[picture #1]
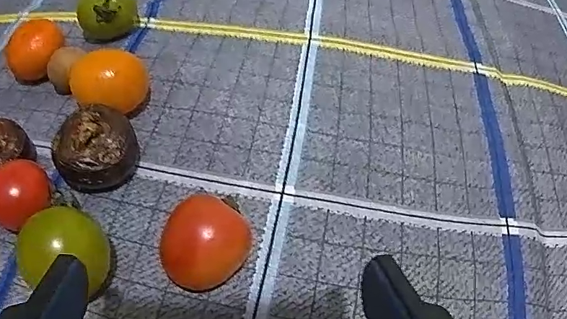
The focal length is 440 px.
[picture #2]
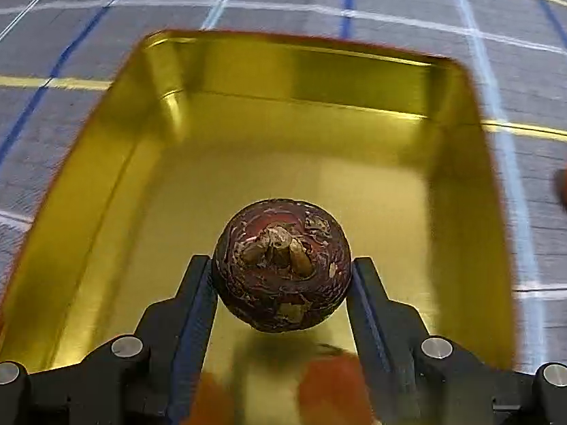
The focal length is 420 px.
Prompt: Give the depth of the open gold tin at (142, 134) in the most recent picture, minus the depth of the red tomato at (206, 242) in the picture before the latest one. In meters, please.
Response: 0.073

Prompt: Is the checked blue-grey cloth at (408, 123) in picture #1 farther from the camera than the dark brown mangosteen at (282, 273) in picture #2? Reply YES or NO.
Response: YES.

